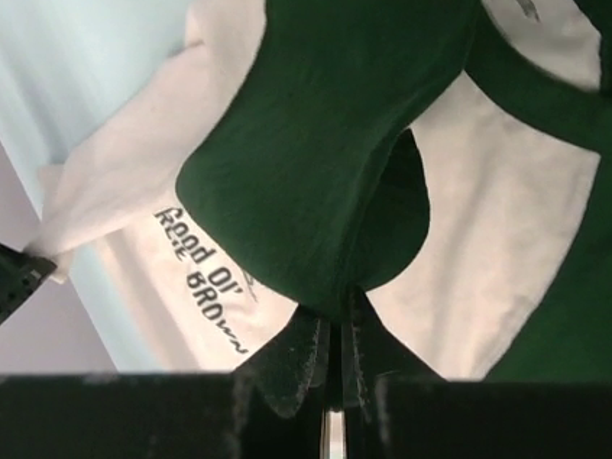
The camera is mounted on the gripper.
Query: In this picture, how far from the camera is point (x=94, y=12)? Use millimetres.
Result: Approx. 512 mm
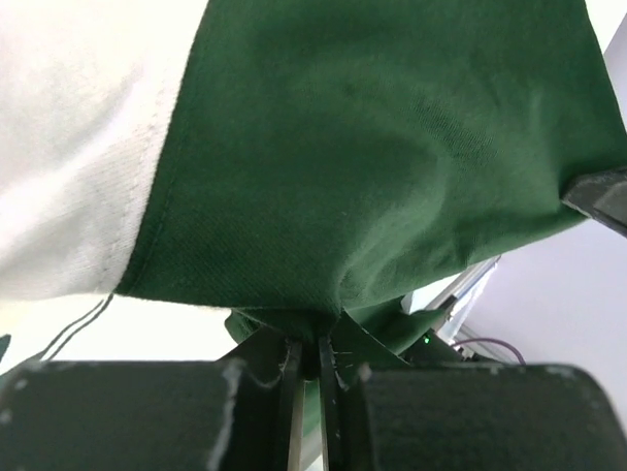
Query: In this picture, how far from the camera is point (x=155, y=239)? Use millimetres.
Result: Approx. 97 mm
